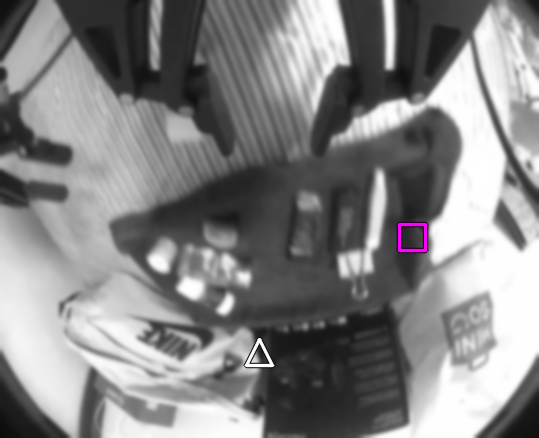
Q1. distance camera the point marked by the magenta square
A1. Approximately 0.178 m.

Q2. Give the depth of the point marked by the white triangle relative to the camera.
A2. It's 0.313 m away.

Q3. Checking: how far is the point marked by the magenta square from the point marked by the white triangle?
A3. Roughly 0.325 m in a straight line.

